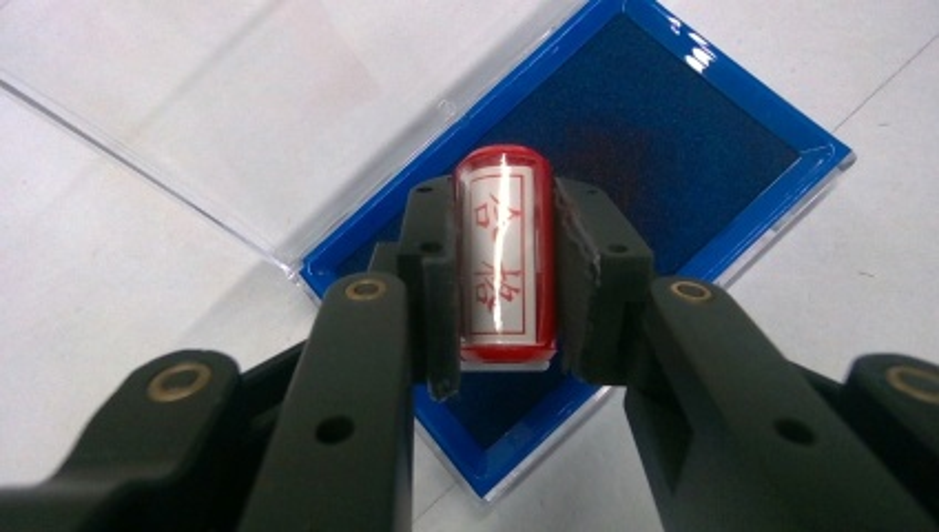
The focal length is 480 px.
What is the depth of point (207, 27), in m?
0.182
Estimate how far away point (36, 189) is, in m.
0.179
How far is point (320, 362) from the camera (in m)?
0.063
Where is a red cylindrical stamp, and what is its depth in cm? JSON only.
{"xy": [503, 182], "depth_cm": 10.5}
